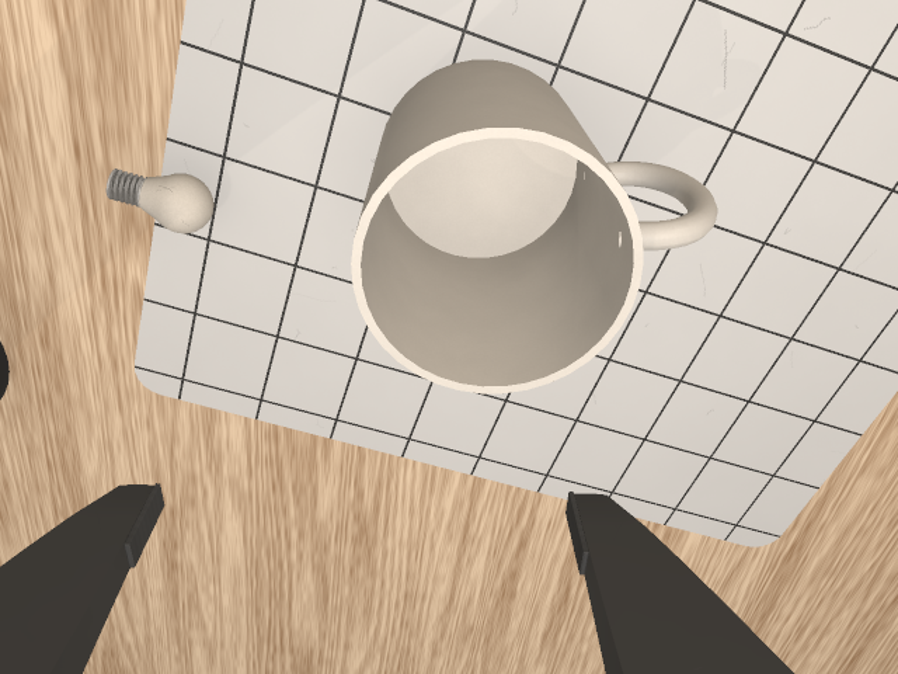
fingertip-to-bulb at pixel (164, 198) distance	21.4 centimetres
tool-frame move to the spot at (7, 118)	17.1 centimetres left, 2.6 centimetres up, 21.3 centimetres forward
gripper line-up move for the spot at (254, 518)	9.7 centimetres left, 21.1 centimetres down
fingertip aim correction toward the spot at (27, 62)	15.6 centimetres left, 4.9 centimetres up
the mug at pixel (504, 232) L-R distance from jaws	4.5 centimetres right
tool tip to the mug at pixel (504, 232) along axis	20.8 centimetres
